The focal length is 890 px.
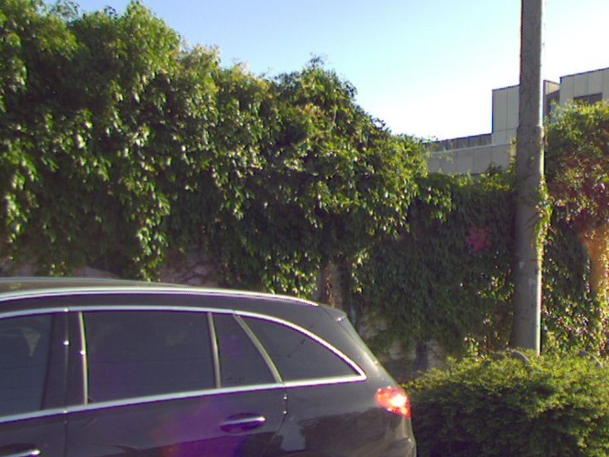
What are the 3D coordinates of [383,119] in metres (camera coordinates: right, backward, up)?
(0.86, -9.57, 1.11)

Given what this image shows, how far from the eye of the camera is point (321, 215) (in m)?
8.90

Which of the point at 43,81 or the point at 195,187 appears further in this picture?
the point at 195,187

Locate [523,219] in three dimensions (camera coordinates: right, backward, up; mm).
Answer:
(2608, -10474, 101)

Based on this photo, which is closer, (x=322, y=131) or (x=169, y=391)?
(x=169, y=391)

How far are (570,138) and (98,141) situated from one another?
669 centimetres

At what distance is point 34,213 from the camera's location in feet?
23.9

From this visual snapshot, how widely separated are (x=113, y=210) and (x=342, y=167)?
2.46 metres

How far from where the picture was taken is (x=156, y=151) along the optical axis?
7.74 m

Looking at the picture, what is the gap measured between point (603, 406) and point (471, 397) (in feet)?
3.07

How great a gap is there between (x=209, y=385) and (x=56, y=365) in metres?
0.69

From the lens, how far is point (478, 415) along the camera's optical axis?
21.2 feet

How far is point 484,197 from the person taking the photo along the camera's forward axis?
33.9ft

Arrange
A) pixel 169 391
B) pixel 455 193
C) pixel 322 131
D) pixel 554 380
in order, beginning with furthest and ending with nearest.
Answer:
pixel 455 193 > pixel 322 131 > pixel 554 380 > pixel 169 391

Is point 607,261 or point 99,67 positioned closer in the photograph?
point 99,67

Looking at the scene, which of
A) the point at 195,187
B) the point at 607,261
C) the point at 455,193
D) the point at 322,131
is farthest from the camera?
the point at 607,261

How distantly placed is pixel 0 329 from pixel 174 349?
122cm

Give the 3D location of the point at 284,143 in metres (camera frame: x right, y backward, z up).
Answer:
(-0.18, -8.66, 0.78)

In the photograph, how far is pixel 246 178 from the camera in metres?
8.30

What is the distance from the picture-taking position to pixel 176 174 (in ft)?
25.8

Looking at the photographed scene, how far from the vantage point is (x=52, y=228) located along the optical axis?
729 cm

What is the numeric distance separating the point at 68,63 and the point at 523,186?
18.3ft

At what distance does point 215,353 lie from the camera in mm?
4158
